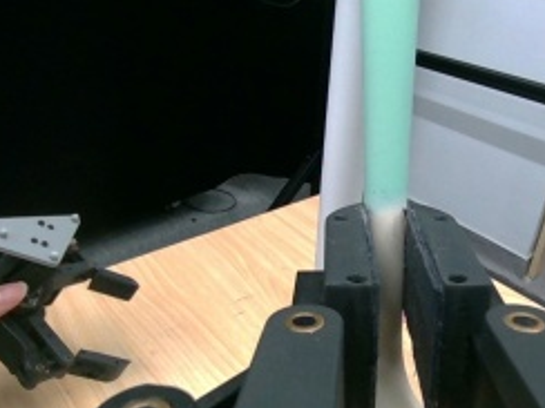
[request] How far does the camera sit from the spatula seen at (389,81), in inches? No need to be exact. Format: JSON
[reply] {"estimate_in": 3}
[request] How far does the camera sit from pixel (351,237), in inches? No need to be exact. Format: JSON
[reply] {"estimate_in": 4}
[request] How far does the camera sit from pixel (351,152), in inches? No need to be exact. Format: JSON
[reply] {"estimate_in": 8}
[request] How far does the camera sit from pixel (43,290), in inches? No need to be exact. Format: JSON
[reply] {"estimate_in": 17}
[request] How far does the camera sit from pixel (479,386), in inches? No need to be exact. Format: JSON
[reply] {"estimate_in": 3}
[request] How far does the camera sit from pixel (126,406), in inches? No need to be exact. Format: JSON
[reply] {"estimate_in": 2}
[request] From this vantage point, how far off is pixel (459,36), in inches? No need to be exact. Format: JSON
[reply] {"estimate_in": 62}
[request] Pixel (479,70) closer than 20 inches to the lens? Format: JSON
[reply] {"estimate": false}
